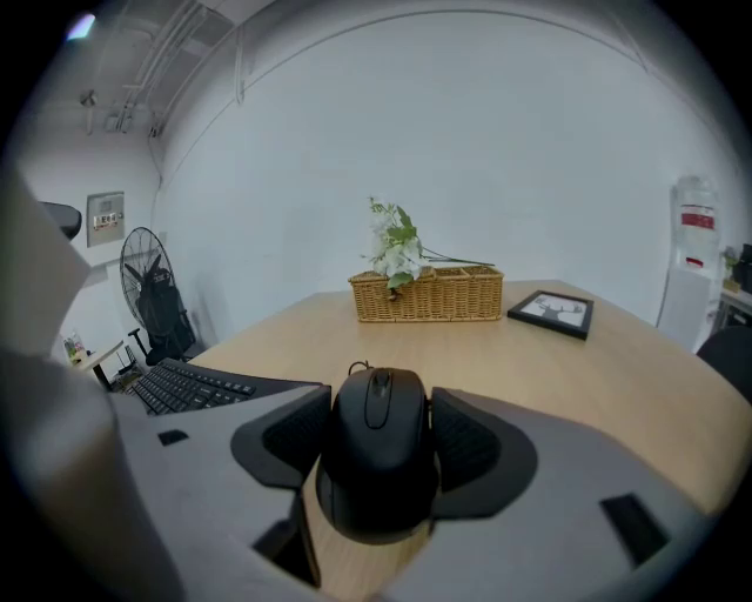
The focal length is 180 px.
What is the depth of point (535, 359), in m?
0.183
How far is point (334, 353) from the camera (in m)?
0.281
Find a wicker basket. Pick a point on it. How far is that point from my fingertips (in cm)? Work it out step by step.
Where the fingertips would meet: at (368, 384), depth ≈ 10.7 cm
Wicker basket: at (444, 293), depth ≈ 31.5 cm
Ahead = object depth - fingertip depth = 31.5 - 10.7 = 20.8 cm
Right of the fingertips ≈ 12.7 cm
Down from the fingertips ≈ -6.7 cm
Straight-line distance = √(ahead² + right² + down²) = √(20.8² + 12.7² + (-6.7)²) = 25.3 cm
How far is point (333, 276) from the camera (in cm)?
73.1
